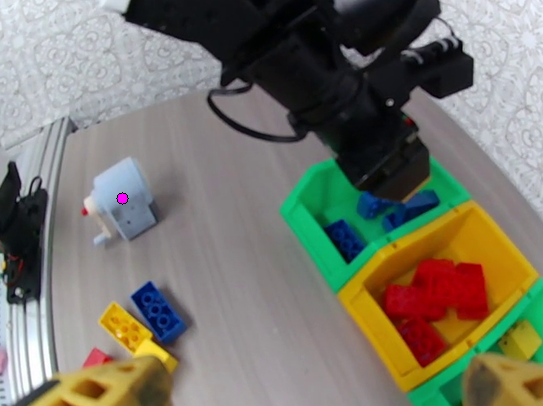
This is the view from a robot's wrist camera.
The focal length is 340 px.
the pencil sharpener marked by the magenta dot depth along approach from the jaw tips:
24.5 centimeters
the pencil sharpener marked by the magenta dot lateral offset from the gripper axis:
22.4 centimeters to the left
